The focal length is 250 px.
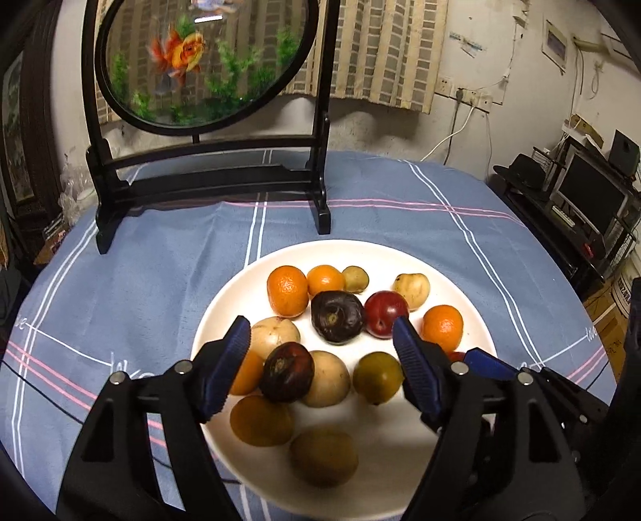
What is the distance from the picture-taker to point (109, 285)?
8.36 inches

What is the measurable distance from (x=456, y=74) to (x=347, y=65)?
50.8cm

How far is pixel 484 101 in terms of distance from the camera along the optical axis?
0.785 m

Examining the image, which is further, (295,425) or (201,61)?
(201,61)

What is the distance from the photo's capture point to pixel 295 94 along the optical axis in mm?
774

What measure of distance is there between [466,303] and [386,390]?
0.125 meters

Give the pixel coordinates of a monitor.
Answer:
(589,196)

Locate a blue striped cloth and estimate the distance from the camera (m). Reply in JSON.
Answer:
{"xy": [140, 289], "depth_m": 0.217}

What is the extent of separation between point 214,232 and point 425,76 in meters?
0.854

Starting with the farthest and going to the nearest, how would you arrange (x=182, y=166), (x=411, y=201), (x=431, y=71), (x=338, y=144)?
(x=338, y=144)
(x=431, y=71)
(x=182, y=166)
(x=411, y=201)

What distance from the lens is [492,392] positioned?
61mm

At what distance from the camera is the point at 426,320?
0.616ft

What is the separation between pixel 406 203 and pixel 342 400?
310 millimetres

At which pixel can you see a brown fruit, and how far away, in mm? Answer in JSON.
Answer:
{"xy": [287, 373], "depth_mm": 136}

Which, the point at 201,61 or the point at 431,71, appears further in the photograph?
the point at 431,71

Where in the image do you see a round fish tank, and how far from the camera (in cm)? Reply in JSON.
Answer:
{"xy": [200, 60], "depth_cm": 20.2}

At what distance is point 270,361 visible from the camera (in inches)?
5.78

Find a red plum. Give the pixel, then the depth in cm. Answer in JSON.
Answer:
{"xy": [385, 315], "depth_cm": 19.1}

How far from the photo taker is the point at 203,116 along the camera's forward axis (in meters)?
0.253

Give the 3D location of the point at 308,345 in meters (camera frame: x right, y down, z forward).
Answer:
(-0.010, 0.078, 0.200)

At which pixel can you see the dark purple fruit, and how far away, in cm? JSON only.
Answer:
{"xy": [337, 317], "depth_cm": 19.1}

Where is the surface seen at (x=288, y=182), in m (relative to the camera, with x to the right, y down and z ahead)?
(-0.046, -0.103, 0.341)

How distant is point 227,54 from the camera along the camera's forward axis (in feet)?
0.678
